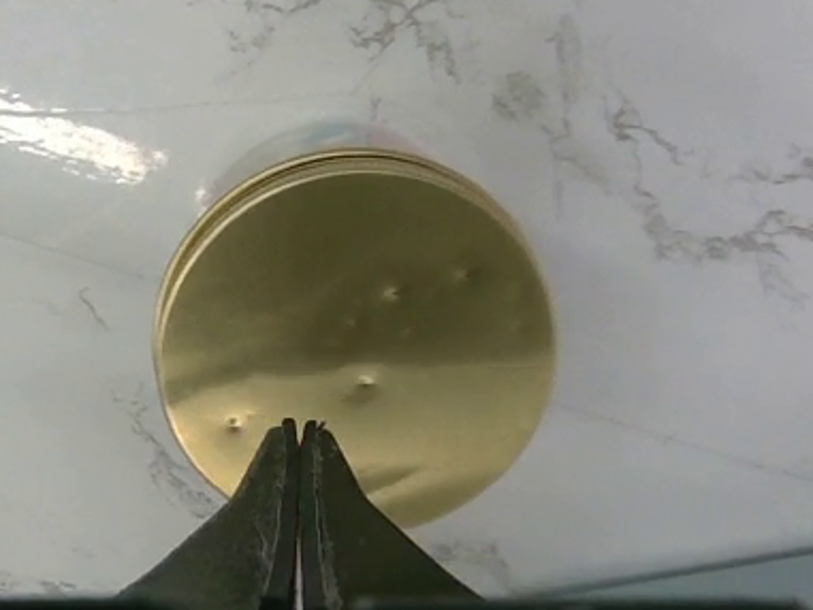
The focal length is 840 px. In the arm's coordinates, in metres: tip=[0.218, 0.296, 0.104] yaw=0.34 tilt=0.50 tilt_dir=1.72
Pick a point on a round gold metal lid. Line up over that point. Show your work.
Round gold metal lid: at (355, 291)
Spot straight below the gripper: (291, 396)
Offset right in the image ≈ 0.013 m
Offset up in the image ≈ 0.022 m
Image right, in the arm's axes = (cos(yaw), sin(yaw)) = (cos(0.34), sin(0.34)) = (0.943, 0.333)
Image up, in the arm's axes = (-sin(yaw), cos(yaw)) = (-0.333, 0.943)
Move = offset right × image right + offset up × image up = 0.013 × (0.943, 0.333) + 0.022 × (-0.333, 0.943) = (0.005, 0.025) m
New position = tip + move = (0.218, 0.296) + (0.005, 0.025) = (0.223, 0.321) m
Distance to move = √(0.005² + 0.025²) = 0.025 m
Lined up before moving (within 0.02 m)? 0.025 ≥ 0.02, so no
